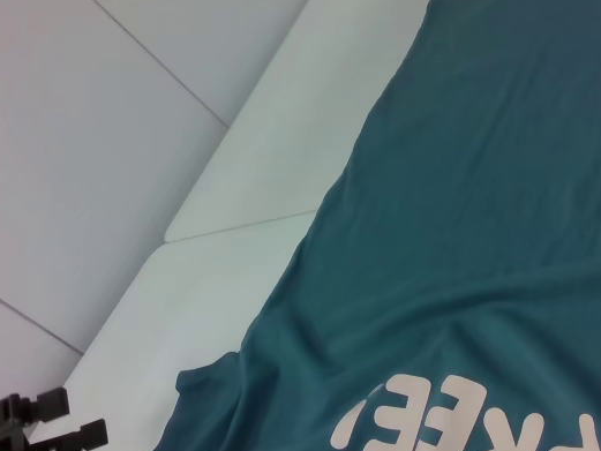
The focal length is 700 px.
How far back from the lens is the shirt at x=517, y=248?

about 42.6cm

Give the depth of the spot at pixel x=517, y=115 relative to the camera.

about 51.9cm

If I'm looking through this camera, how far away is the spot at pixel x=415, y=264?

about 48.9cm

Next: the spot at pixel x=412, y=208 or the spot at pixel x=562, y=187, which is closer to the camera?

the spot at pixel x=562, y=187

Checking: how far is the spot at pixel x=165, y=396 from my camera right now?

about 63.2cm

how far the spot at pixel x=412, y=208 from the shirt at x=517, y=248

about 12.3cm

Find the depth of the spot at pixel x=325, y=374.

about 47.9cm

